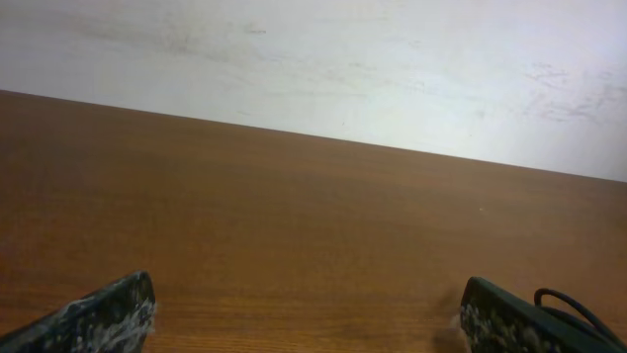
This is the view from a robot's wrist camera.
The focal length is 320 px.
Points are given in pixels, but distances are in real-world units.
[INFO] d(point [470, 51], point [284, 44]): 33 cm
[INFO] point [470, 51] depth estimate: 57 cm
[INFO] sensor-to-point [611, 165] distance: 71 cm
[INFO] closer to camera (point [204, 25] vs point [167, 322]): point [167, 322]
[INFO] camera-to-point [284, 44] distance: 55 cm
[INFO] Euclidean distance point [167, 322] to point [204, 25]: 46 cm
[INFO] point [196, 67] z-depth: 56 cm
[INFO] estimated depth of point [406, 269]: 36 cm
